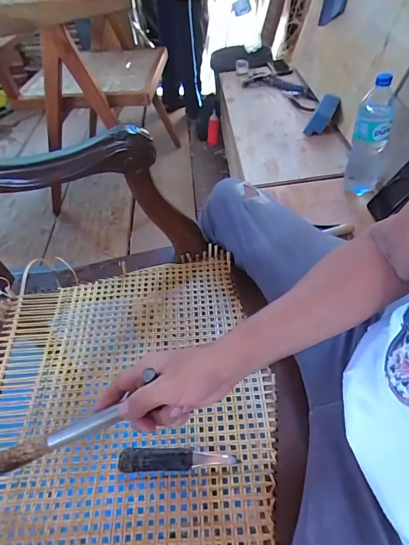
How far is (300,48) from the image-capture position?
1.633 metres

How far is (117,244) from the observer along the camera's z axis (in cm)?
141.8

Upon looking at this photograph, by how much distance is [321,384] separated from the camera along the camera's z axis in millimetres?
438

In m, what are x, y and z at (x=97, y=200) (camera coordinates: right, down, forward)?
(-0.450, -0.303, 1.508)

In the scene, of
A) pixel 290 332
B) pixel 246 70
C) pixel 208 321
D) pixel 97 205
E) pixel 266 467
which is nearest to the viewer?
pixel 290 332

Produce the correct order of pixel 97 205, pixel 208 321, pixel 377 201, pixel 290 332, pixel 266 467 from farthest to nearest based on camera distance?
pixel 97 205 > pixel 377 201 > pixel 208 321 > pixel 266 467 > pixel 290 332

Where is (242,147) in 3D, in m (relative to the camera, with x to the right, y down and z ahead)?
(0.131, -0.428, 1.225)

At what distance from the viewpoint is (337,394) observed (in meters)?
0.421

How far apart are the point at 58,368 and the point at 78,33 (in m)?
1.544

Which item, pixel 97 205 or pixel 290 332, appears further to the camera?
pixel 97 205

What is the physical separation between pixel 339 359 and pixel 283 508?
7.16 inches

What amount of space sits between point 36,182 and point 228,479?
466 mm

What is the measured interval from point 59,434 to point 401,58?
3.777 ft

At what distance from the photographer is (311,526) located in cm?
35.5

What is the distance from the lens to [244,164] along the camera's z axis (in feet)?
3.645

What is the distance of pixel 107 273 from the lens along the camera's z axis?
26.63 inches

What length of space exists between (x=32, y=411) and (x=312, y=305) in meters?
0.409

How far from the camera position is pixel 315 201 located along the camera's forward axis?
37.31 inches

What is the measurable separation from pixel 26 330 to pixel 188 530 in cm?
39.1

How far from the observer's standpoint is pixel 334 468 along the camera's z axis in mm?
382

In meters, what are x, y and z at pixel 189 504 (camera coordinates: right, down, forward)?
(-0.018, 0.271, 0.417)

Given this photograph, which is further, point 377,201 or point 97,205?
point 97,205

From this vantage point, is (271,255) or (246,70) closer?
(271,255)
